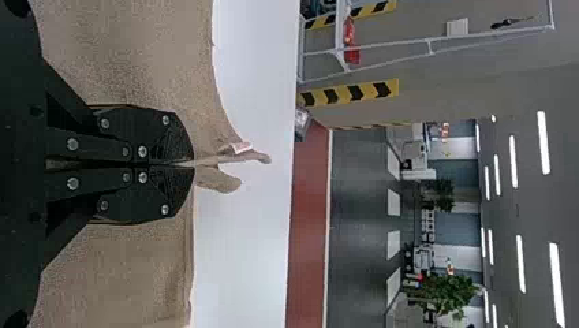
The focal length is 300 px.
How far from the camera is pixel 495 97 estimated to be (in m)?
2.04

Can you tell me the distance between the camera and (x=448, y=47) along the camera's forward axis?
6.288 feet

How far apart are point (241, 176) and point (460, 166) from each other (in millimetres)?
13218

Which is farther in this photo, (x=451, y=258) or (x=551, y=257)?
(x=451, y=258)

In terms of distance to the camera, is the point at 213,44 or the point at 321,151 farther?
the point at 321,151

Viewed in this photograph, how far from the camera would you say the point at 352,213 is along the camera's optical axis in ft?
12.84

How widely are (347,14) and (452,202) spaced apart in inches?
466.47

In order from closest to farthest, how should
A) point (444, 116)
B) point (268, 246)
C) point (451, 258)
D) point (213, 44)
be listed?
point (213, 44), point (268, 246), point (444, 116), point (451, 258)

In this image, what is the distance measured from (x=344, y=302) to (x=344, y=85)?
101.38 inches

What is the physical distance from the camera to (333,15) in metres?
2.31

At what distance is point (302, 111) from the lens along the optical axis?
2209 millimetres

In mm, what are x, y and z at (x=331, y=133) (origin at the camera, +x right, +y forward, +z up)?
(401, 3199, 318)

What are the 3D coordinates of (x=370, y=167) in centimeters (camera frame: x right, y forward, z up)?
(126.9, 490.3, -7.7)

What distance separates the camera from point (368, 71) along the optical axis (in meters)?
2.12

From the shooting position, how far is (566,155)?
429.9 cm

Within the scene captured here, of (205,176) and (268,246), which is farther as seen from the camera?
(268,246)

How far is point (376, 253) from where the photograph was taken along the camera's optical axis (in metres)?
5.10

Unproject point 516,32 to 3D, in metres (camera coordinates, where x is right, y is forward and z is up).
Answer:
(1.169, 1.541, 0.685)

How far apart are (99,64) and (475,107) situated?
8.307 feet

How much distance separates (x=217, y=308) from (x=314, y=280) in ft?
8.57

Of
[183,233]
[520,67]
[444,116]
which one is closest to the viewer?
[183,233]

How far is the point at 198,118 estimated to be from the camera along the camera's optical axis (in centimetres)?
31.4

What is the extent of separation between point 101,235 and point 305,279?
2598 millimetres
